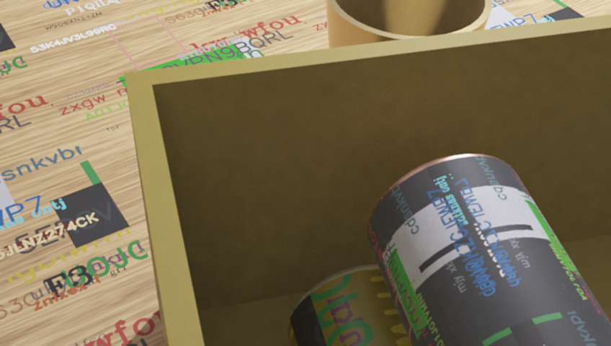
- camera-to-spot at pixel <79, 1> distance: 0.481 m.
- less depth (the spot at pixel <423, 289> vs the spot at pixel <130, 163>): The spot at pixel <423, 289>.
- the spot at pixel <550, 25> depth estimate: 0.265 m.
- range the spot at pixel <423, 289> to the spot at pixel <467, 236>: 0.019 m.
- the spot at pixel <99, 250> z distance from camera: 0.341 m.
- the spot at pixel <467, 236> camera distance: 0.218 m.
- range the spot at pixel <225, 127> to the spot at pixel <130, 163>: 0.142 m.
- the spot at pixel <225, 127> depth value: 0.252 m.
